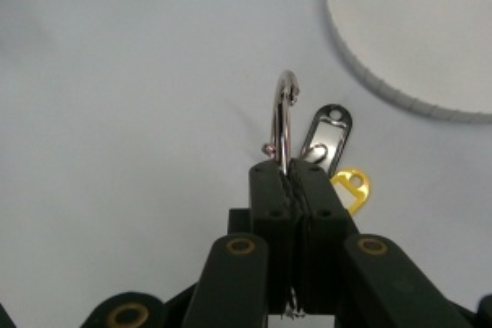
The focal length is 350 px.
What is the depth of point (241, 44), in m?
0.225
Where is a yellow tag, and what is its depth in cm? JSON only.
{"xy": [351, 187], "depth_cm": 19.6}
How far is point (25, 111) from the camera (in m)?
0.256
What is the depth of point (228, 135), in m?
0.217
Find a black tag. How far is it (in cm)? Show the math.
Position in the image: (327, 133)
Opposite edges: (309, 130), (344, 144)
Span in the image = √((344 − 309)² + (144 − 130)²) = 38 px
Actual span ≈ 2.1 cm
Distance = focal length × actual span / span in the image = 350 × 2.1 / 38 = 19.3 cm
